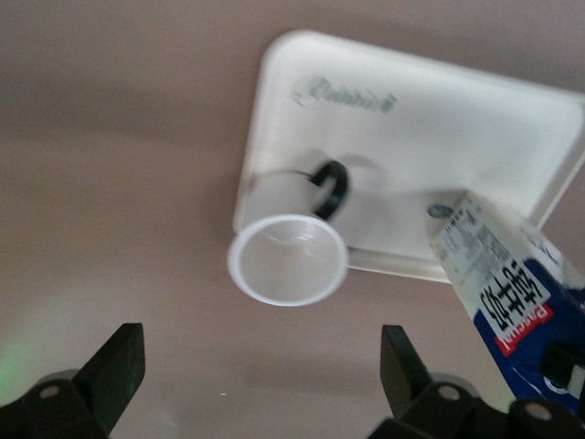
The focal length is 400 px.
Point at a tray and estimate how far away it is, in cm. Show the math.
Position in the image: (423, 130)
Edge pixels: (250, 130), (558, 202)
Apparent size = sqrt((558 - 250)^2 + (202 - 130)^2) = 316 px
Physical size: about 30.8 cm
Depth = focal length * physical size / apparent size = 400 * 30.8 / 316 = 39.0 cm
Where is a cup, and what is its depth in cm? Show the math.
Position in the image: (287, 259)
Edge pixels: (287, 172), (287, 305)
Apparent size = 305 - 172 = 133 px
Physical size: about 11.8 cm
Depth = focal length * physical size / apparent size = 400 * 11.8 / 133 = 35.5 cm
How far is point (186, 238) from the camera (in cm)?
41.9
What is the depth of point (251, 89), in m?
0.344
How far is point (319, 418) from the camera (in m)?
0.584
